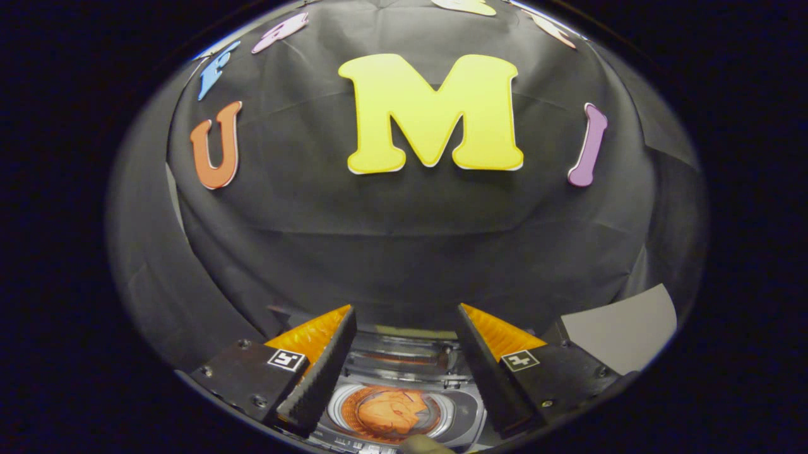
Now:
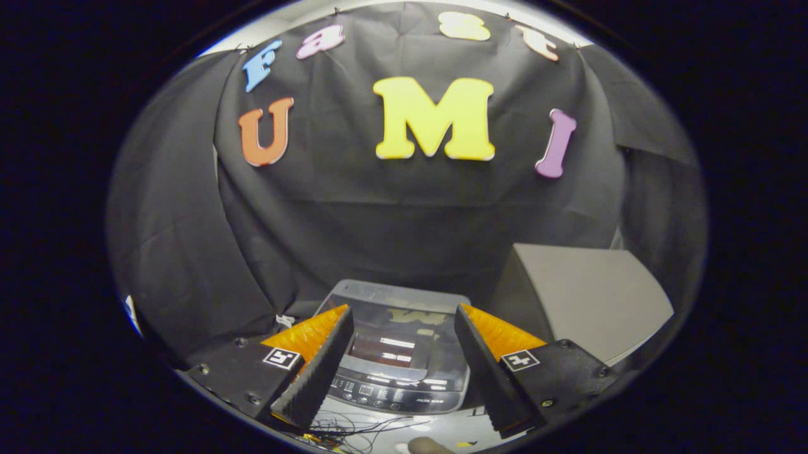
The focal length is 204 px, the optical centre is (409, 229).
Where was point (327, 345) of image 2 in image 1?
on the gripper
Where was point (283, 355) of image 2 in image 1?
on the gripper
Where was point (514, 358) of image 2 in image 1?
on the gripper
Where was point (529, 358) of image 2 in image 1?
on the gripper
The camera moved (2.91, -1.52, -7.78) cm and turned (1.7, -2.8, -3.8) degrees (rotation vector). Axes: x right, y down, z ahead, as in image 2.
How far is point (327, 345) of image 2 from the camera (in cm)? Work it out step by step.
In image 1: it moves with the camera, so can't triangulate
Estimated depth ~ 8.6 cm
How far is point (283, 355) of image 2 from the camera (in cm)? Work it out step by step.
In image 1: it moves with the camera, so can't triangulate
Estimated depth ~ 6.0 cm
